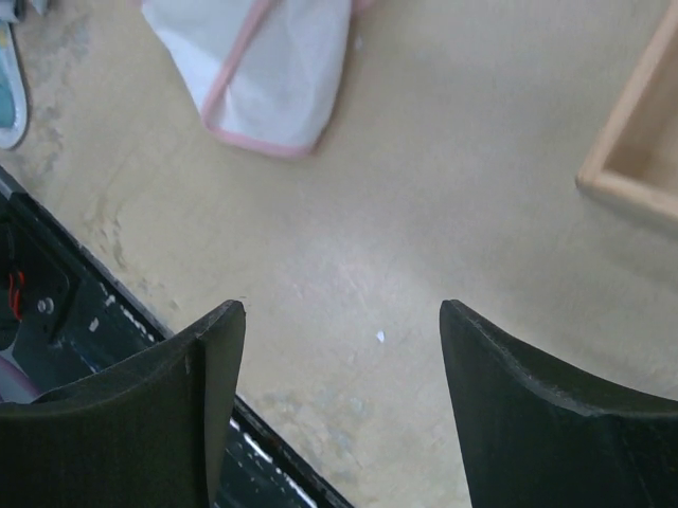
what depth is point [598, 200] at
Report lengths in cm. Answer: 20.3
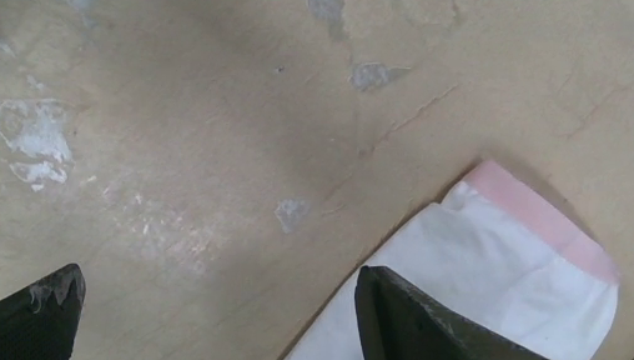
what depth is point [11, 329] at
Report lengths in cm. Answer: 9.8
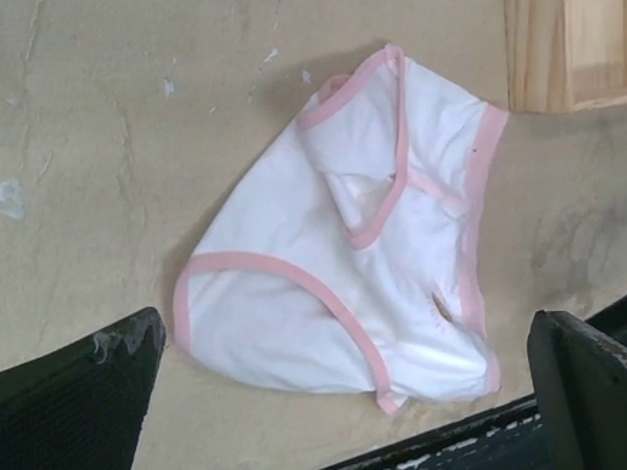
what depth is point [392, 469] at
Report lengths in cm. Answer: 39.8
